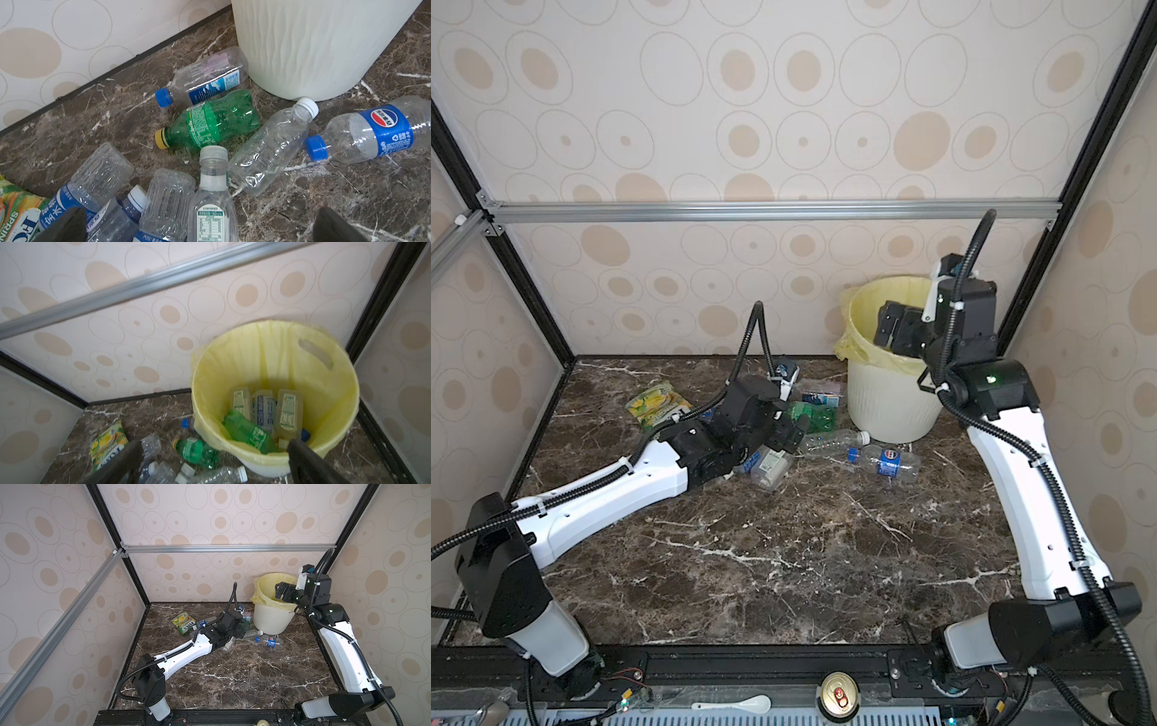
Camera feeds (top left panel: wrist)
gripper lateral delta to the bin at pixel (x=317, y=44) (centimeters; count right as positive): 13.8
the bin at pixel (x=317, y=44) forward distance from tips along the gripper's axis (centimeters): 19.2
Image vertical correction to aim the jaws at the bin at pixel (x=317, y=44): up
